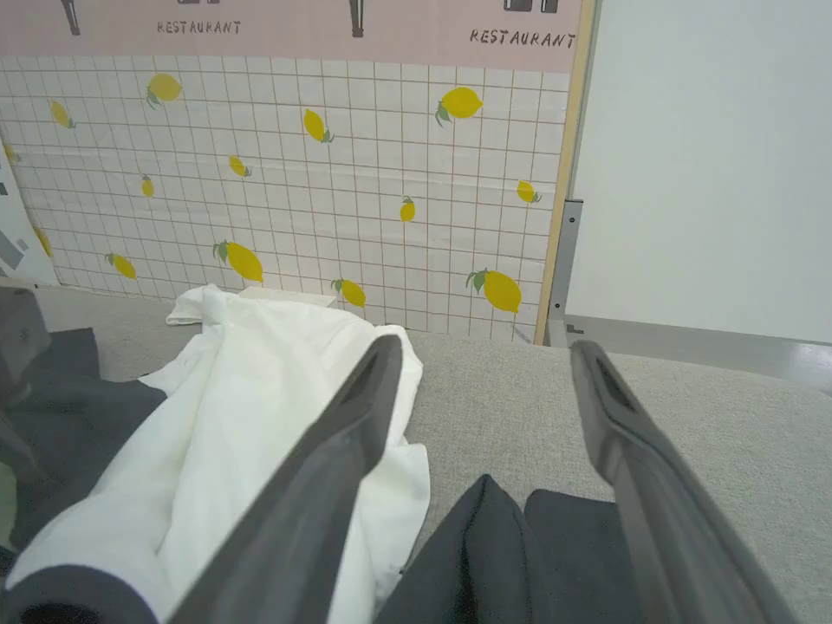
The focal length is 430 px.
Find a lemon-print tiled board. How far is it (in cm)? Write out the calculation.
Pixel: (344, 178)
Edges: (260, 283), (275, 57)
Size in pixels = sqrt((275 - 260)**2 + (283 - 57)**2) = 226 px
Actual size ~ 48.2 cm
Depth = focal length * actual size / size in pixels = 430 * 48.2 / 226 = 91.7 cm
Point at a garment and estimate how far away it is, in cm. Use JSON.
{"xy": [568, 577], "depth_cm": 19.6}
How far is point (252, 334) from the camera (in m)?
0.36
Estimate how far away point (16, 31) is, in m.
0.83
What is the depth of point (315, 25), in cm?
75.1
